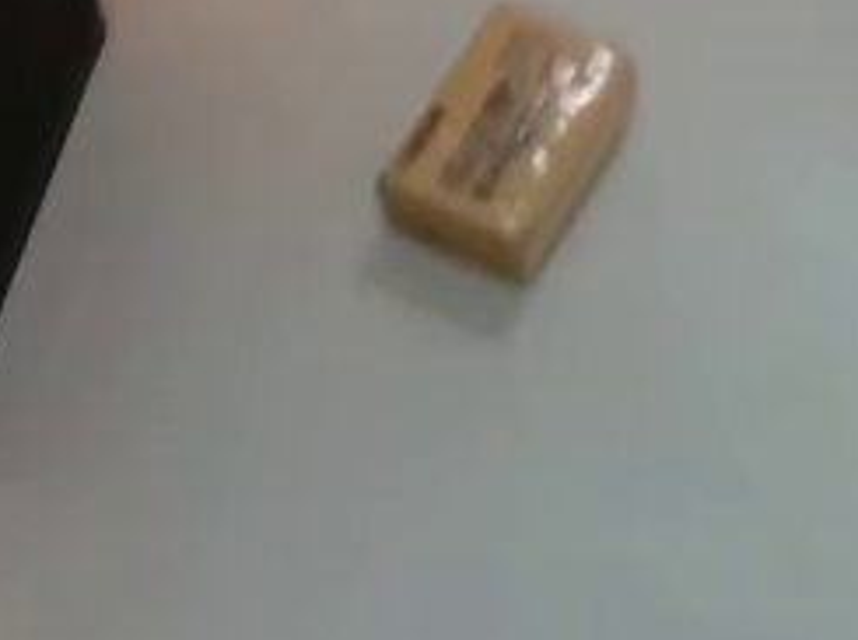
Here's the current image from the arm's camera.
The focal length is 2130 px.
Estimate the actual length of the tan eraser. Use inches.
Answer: 1.4 inches
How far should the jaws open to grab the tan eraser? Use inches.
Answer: 0.9 inches
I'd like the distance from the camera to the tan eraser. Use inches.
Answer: 11.0 inches
